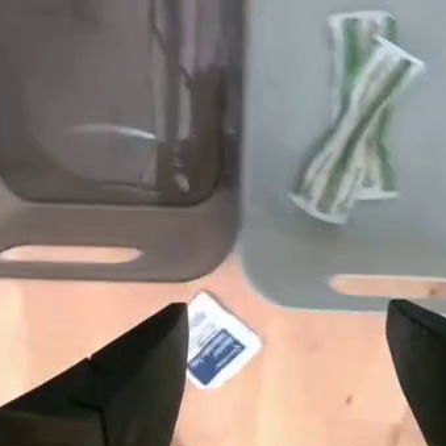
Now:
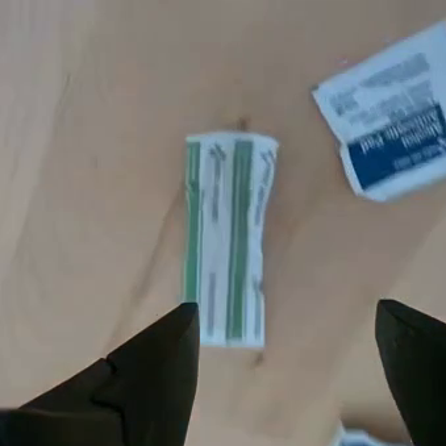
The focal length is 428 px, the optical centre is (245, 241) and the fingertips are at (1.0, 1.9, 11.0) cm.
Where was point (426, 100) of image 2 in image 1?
[215, 329]
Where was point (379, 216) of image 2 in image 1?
[217, 395]
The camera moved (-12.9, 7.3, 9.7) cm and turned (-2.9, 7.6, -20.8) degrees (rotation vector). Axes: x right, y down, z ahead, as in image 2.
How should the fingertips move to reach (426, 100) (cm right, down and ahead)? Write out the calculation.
In image 1: (215, 329)
Lens distortion: small
Without the rotation = (215, 329) rotated by (2.9, -7.6, 20.8) degrees = (133, 282)
Parallax in x = 133 - 426 = -293 px
Pixels from centre = 133 - 245 = -112 px
Depth = (focal length × move right - pixels from centre × move ahead) / parallax = (428 × (-12.9) - (-112) × 9.7) / (-293) = (-5521.2 - (-1086.4)) / (-293) = -4434.8 / (-293) = 15.1 cm
Right of the camera = (x - centre x) × depth / focal length = (426 - 245) × 15.1 / 428 = 6.4 cm
Down from the camera = (y - centre y) × depth / focal length = (100 - 241) × 15.1 / 428 = -5.0 cm
From the fingertips = (right, down, depth) - fingertips = (6.4, -5.0, 15.1) - (1.0, 1.9, 11.0) = (5.4, -6.9, 4.1) cm
Is that point where the fingertips would close? no
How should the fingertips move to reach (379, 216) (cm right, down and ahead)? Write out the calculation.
In image 1: (217, 395)
Lens distortion: small
Without the rotation = (217, 395) rotated by (2.9, -7.6, 20.8) degrees = (111, 345)
Parallax in x = 111 - 379 = -268 px
Pixels from centre = 111 - 245 = -134 px
Depth = (focal length × move right - pixels from centre × move ahead) / parallax = (428 × (-12.9) - (-134) × 9.7) / (-268) = (-5521.2 - (-1299.8)) / (-268) = -4221.4 / (-268) = 15.8 cm
Right of the camera = (x - centre x) × depth / focal length = (379 - 245) × 15.8 / 428 = 4.9 cm
Down from the camera = (y - centre y) × depth / focal length = (216 - 241) × 15.8 / 428 = -0.9 cm
From the fingertips = (right, down, depth) - fingertips = (4.9, -0.9, 15.8) - (1.0, 1.9, 11.0) = (3.9, -2.8, 4.8) cm
Is that point where the fingertips would close? no
